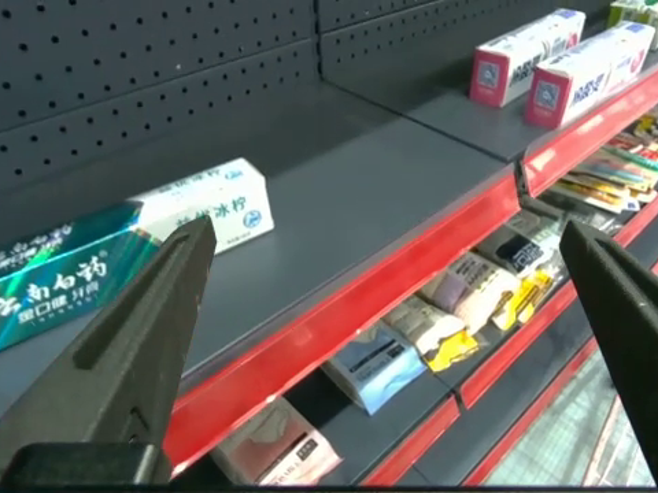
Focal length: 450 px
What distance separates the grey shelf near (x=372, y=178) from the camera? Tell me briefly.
Looking through the camera, the grey shelf near (x=372, y=178) is about 16.7 inches away.
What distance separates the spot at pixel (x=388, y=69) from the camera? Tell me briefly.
Looking through the camera, the spot at pixel (x=388, y=69) is about 25.0 inches away.
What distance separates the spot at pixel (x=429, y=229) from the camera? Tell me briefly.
Looking through the camera, the spot at pixel (x=429, y=229) is about 14.6 inches away.
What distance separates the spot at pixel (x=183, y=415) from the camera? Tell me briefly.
Looking through the camera, the spot at pixel (x=183, y=415) is about 10.9 inches away.
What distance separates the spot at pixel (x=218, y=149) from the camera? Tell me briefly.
Looking through the camera, the spot at pixel (x=218, y=149) is about 19.5 inches away.
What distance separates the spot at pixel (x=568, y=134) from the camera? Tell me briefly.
Looking through the camera, the spot at pixel (x=568, y=134) is about 18.1 inches away.
